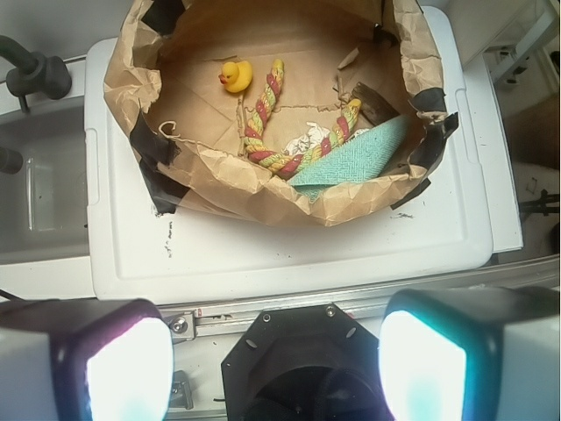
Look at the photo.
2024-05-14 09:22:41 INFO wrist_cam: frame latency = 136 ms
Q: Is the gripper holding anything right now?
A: No, nothing
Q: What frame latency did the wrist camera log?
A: 136 ms
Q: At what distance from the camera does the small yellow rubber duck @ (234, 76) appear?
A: 11.9 in
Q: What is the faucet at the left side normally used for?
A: It is normally used to run water into the sink.
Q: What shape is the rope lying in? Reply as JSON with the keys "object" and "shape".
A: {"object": "rope", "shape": "U-shaped curve"}
